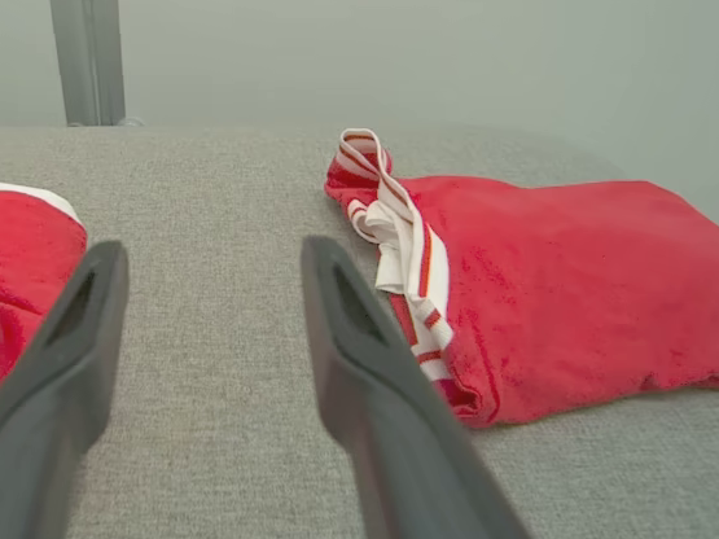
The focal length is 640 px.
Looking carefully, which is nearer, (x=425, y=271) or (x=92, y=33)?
(x=425, y=271)

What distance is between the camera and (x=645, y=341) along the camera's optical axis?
0.29 metres

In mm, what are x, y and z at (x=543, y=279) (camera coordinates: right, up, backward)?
(75, -3, -299)

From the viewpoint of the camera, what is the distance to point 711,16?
0.78 metres

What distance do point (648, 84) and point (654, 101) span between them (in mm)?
25

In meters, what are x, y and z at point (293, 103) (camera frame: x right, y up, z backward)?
(-0.076, 0.197, -0.757)

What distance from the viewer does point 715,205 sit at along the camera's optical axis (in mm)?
936

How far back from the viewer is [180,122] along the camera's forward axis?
0.74m

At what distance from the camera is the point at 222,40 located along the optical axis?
695 mm

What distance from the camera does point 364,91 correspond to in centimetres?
76.2

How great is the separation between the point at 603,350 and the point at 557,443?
0.04 meters

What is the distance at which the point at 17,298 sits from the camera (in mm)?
203

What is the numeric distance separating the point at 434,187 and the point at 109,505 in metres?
0.23

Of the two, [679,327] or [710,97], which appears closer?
[679,327]

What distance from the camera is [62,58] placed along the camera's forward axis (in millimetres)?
666

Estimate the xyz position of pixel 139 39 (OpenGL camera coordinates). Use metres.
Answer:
(-0.243, 0.260, -0.675)

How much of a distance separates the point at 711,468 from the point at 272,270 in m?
0.18

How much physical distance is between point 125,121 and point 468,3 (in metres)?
0.41

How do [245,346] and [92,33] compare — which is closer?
[245,346]

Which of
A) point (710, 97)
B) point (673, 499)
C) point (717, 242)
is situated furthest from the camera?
point (710, 97)

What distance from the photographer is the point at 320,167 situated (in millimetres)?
415

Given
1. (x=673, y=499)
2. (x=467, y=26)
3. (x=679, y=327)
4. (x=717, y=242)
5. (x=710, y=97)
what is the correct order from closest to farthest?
1. (x=673, y=499)
2. (x=679, y=327)
3. (x=717, y=242)
4. (x=467, y=26)
5. (x=710, y=97)

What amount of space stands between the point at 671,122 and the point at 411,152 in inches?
20.33
